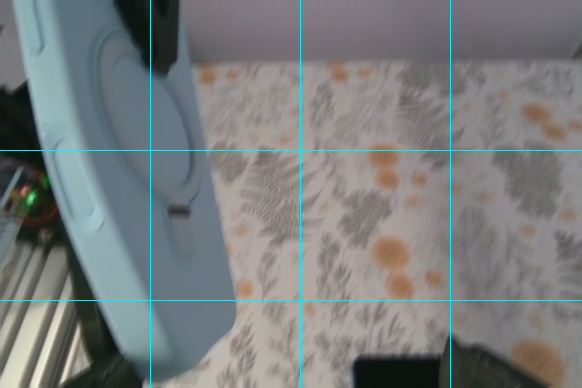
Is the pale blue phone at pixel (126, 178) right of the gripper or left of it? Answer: Left
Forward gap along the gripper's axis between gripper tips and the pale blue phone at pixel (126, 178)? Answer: ~2.8 centimetres
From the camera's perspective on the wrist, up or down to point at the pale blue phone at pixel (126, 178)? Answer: Up
